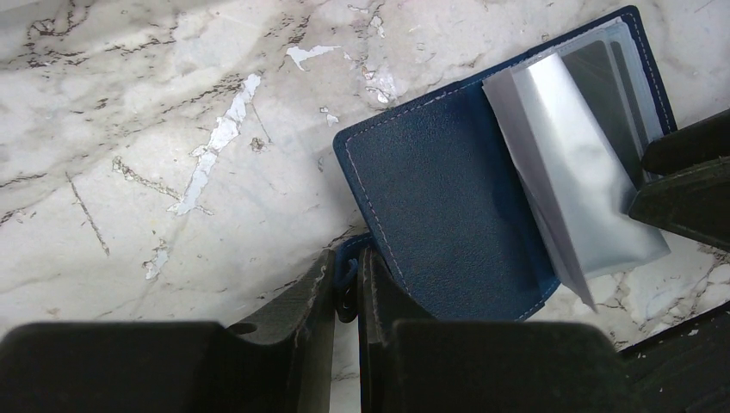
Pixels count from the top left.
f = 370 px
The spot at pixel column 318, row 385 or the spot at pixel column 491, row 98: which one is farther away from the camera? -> the spot at pixel column 491, row 98
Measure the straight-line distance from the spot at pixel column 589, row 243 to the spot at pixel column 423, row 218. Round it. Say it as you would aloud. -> three inches
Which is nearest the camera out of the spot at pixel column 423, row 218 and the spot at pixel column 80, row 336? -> the spot at pixel column 80, row 336
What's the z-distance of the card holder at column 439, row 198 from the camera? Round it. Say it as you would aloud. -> six inches
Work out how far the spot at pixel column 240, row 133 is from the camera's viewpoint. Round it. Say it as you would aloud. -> six inches
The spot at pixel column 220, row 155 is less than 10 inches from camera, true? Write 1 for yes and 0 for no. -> 1
